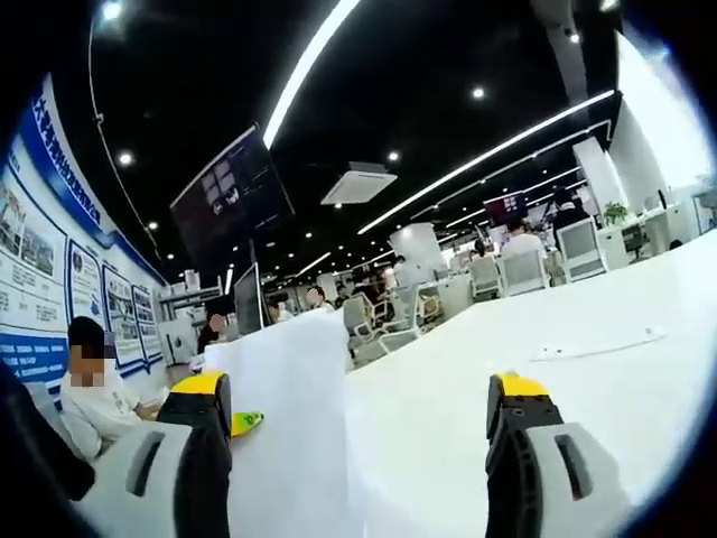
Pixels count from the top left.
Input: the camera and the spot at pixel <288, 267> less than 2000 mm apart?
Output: No
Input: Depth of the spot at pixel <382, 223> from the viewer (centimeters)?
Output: ~483.8 cm
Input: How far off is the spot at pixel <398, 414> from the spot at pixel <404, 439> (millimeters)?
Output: ~76 mm
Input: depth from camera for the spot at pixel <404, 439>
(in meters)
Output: ~0.255 m
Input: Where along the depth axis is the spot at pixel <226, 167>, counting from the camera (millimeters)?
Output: ~657 mm
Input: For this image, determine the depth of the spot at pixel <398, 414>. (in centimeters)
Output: ~33.1 cm
